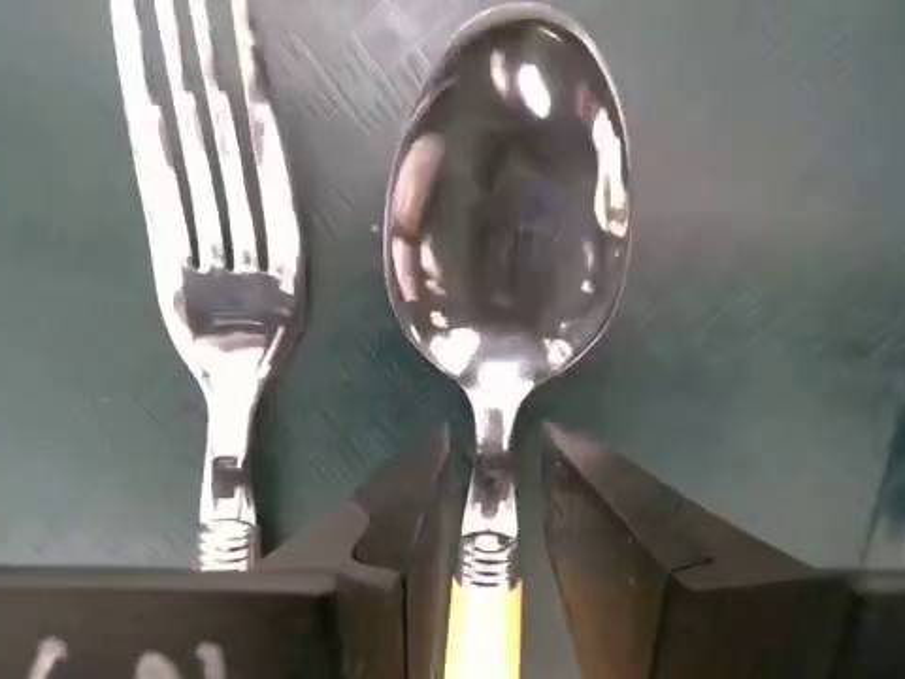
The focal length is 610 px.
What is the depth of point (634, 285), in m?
0.11
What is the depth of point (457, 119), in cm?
10.0
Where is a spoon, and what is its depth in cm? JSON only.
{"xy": [508, 225], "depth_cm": 10.3}
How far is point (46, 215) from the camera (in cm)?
11.1
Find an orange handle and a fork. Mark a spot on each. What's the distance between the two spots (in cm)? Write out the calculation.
Orange handle: pixel (487, 606), depth ≈ 10.9 cm
Fork: pixel (230, 300), depth ≈ 11.1 cm
Offset across the image ≈ 7.2 cm
Depth offset = 11.1 - 10.9 = 0.2 cm
Straight-line distance = sqrt(offset across the image^2 + depth offset^2) = sqrt(7.2^2 + 0.2^2) = 7.2 cm
